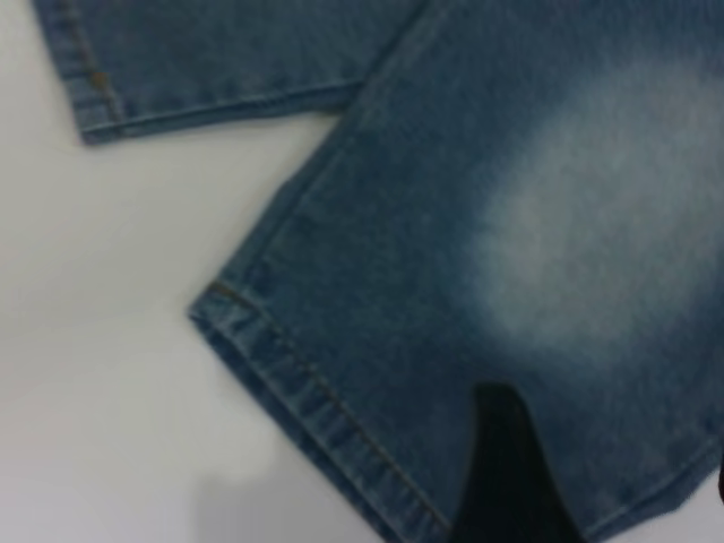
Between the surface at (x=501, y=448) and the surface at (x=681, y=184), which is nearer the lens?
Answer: The surface at (x=501, y=448) is nearer the lens.
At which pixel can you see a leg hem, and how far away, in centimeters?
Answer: (x=318, y=396), 29cm
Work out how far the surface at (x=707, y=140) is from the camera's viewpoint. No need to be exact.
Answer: It's 31cm away.
